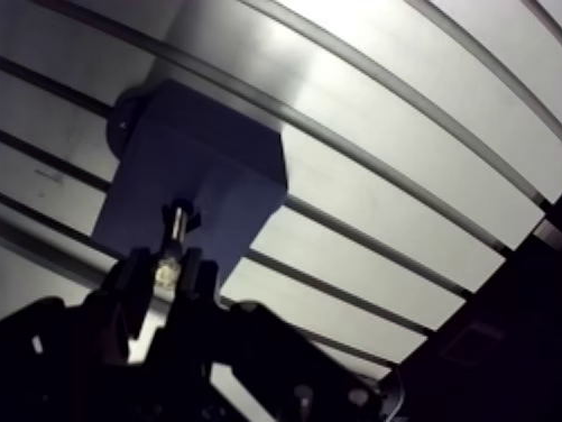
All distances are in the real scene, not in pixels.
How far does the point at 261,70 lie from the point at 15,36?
6.08 inches

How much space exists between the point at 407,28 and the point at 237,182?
0.134m

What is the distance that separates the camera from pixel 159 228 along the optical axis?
0.670ft

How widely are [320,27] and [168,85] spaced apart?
3.54 inches

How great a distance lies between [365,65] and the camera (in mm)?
243

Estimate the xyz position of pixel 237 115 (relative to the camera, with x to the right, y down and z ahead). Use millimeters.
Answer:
(-24, -54, 239)

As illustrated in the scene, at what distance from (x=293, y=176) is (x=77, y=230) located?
15.8 centimetres

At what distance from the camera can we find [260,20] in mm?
220

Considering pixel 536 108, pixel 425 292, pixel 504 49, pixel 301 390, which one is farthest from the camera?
pixel 425 292

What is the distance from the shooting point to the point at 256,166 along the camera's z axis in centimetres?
19.8

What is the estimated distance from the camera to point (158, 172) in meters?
0.189

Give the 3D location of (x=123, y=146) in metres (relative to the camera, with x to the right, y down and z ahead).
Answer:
(-0.093, -0.039, 0.243)

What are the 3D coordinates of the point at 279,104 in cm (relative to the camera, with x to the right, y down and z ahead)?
(0.0, -6.3, 25.3)

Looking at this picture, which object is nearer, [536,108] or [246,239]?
[246,239]

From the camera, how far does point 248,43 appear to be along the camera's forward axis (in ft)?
0.742

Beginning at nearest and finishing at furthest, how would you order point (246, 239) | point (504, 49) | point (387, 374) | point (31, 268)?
point (246, 239)
point (504, 49)
point (31, 268)
point (387, 374)

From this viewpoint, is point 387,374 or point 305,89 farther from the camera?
point 387,374

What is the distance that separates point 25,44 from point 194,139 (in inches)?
5.47

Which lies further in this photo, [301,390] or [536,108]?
[536,108]

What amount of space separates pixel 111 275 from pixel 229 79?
5.49 inches

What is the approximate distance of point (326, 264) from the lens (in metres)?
0.309

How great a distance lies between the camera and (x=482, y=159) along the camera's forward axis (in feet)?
0.887

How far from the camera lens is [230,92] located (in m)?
0.243
